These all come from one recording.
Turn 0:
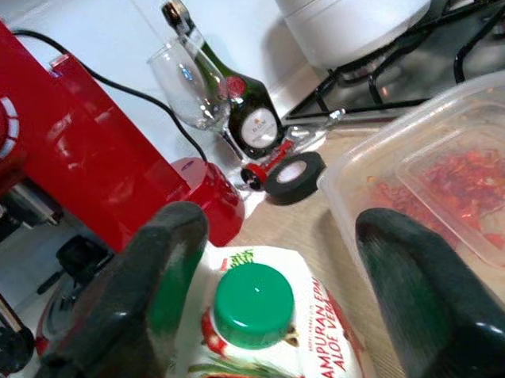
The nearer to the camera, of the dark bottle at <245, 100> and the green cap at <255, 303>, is the green cap.
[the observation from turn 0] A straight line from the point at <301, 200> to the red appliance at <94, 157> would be 0.198 m long.
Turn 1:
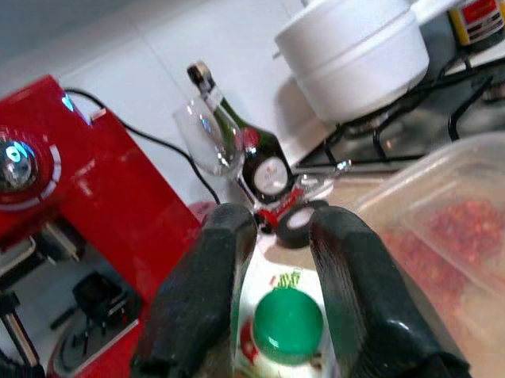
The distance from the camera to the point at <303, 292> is 0.133 m.
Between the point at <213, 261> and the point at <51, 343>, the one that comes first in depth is the point at <213, 261>.
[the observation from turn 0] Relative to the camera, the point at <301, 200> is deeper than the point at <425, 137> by 0.128 m.
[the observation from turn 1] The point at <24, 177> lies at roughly 0.272 m from the camera.
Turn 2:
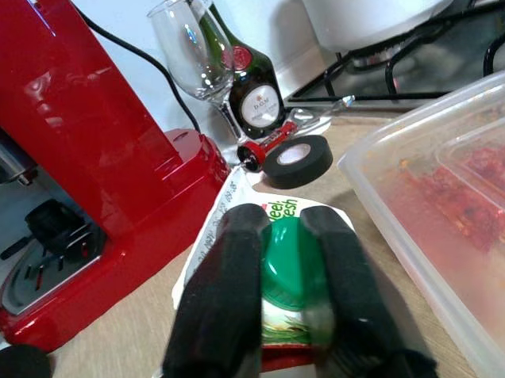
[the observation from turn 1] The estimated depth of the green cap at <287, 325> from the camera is 0.122 m.
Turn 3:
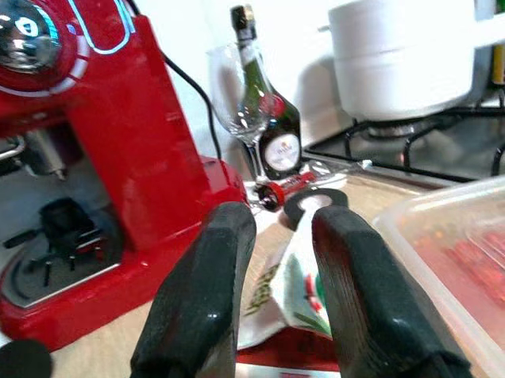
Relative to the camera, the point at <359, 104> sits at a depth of 0.485 m.
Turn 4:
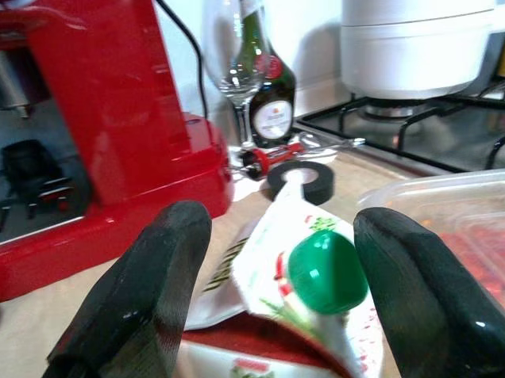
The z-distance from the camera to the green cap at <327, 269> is 0.098 m.
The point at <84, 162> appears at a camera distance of 0.250 m.
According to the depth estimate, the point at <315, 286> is 0.097 m from the camera.
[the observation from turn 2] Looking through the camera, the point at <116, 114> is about 0.267 m away.
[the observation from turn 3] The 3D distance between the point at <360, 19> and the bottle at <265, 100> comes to 0.165 m.
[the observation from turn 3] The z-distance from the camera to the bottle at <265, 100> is 0.433 m.
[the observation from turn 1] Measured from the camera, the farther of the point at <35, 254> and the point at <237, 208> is the point at <35, 254>.
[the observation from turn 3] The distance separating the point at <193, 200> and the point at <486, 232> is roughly 0.231 m.
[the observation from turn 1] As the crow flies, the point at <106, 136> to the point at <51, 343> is 0.289 m.
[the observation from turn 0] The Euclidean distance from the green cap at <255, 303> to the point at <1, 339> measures 0.348 m.
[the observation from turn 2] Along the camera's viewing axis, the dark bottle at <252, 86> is 0.419 m out.
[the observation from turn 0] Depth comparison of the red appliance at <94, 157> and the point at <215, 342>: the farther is the red appliance at <94, 157>.
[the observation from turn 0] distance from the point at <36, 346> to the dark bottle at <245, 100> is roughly 0.373 m
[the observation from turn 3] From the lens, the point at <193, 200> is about 0.308 m away.
